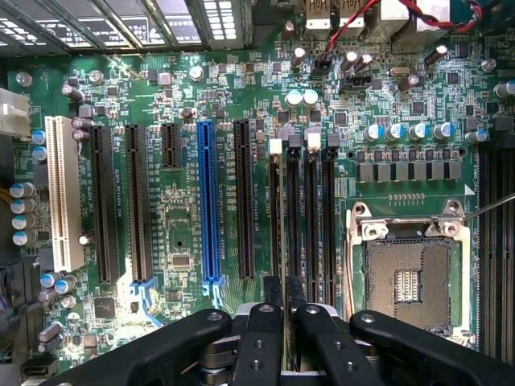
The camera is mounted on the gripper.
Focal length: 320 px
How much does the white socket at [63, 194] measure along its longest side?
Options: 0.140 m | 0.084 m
0.084 m
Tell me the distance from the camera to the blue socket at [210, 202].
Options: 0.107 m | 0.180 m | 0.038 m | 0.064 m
0.180 m
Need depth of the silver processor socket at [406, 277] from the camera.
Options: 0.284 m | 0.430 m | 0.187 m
0.187 m
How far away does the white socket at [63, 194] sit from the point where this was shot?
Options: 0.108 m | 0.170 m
0.170 m
